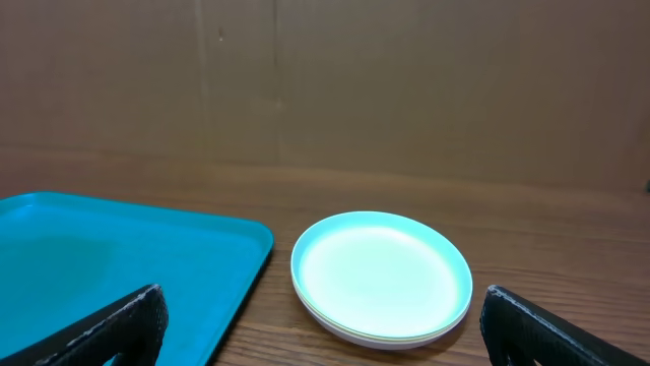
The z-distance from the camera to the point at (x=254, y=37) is 56 cm.
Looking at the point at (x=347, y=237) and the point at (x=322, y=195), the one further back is the point at (x=322, y=195).
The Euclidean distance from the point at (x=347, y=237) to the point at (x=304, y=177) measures 22 cm.
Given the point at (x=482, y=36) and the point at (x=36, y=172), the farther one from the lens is the point at (x=36, y=172).
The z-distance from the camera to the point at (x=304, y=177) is 60 cm.
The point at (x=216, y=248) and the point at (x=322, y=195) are 20 cm apart.
